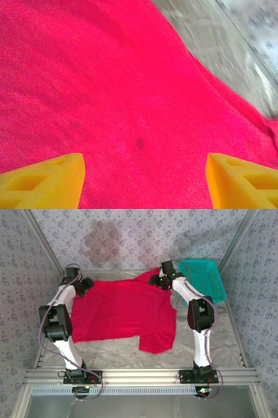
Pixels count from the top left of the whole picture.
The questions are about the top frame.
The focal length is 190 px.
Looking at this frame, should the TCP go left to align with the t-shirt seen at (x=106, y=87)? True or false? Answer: True
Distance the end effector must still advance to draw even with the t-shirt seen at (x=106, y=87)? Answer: ~4.4 in
